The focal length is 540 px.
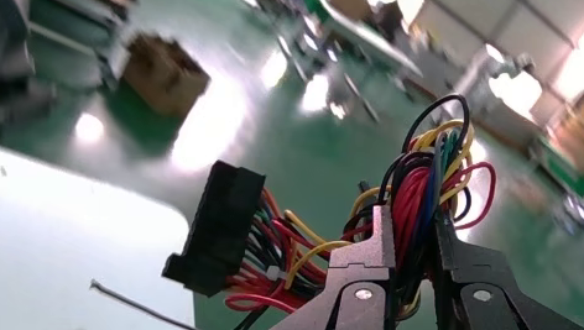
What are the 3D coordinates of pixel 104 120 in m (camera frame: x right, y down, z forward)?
(-0.876, -0.201, 2.781)

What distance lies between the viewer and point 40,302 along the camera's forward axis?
83.0 centimetres

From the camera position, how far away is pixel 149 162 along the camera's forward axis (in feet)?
8.824

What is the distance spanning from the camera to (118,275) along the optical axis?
37.60 inches

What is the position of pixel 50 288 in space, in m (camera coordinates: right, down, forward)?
(-0.358, 0.189, 0.858)

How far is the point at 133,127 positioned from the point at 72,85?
0.352m

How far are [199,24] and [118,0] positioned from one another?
86.01 inches

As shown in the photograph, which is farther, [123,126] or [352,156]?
[352,156]

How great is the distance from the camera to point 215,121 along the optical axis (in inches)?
138.09

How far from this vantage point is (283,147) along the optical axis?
3776 millimetres

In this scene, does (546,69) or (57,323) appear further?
(546,69)

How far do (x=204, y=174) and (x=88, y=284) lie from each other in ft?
6.516

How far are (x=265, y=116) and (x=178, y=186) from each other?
1493mm

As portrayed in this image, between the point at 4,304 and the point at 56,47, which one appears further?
the point at 56,47

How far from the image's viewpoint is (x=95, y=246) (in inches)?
38.82

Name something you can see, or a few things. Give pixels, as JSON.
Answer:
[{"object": "black plug", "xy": [210, 229]}]

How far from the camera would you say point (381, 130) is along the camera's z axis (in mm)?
5636

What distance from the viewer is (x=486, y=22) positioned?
312.92 inches
